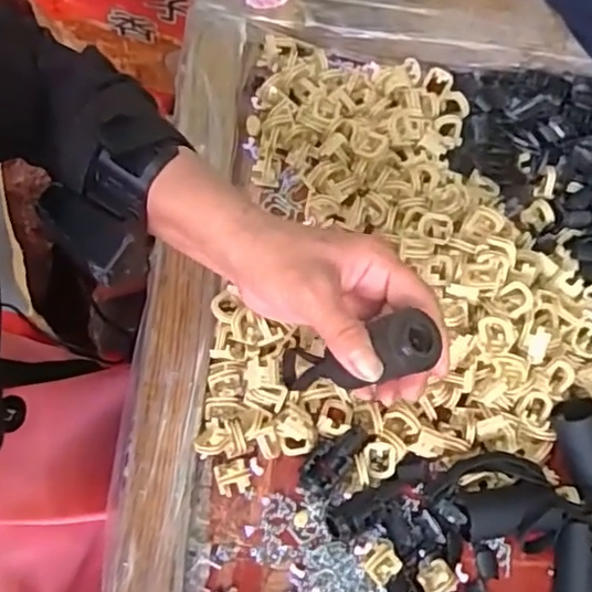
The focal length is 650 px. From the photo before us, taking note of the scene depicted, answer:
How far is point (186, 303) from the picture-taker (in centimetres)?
44.9

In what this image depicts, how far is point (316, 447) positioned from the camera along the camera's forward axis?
1.437 feet

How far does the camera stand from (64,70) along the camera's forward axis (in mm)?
365

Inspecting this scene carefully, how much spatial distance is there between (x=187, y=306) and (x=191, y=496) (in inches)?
4.98

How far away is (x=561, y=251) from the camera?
47.8 centimetres

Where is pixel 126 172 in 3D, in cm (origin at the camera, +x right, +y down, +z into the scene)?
(-9.3, -6.8, 35.9)

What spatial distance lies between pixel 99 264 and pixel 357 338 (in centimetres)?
14.5

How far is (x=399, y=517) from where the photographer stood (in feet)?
1.418

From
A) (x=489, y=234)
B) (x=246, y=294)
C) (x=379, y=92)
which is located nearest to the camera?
(x=246, y=294)

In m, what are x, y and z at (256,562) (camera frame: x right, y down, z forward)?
(-0.026, 0.173, 0.420)

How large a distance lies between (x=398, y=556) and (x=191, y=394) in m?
0.170

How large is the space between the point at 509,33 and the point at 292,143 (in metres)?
0.192

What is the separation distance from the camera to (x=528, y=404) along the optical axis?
44.5cm

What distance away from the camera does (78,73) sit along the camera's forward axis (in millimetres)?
368

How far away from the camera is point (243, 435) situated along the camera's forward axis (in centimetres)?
42.4

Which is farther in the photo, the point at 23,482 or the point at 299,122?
the point at 299,122

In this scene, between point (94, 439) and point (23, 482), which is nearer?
point (23, 482)

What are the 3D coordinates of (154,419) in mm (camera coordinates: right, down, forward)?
(-93, 81, 425)

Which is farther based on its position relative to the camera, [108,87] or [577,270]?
[577,270]

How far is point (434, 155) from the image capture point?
0.498 meters

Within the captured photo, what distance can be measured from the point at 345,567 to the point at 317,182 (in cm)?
26.9

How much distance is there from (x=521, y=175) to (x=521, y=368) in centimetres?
15.8

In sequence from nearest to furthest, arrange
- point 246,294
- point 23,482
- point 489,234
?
point 246,294 → point 23,482 → point 489,234
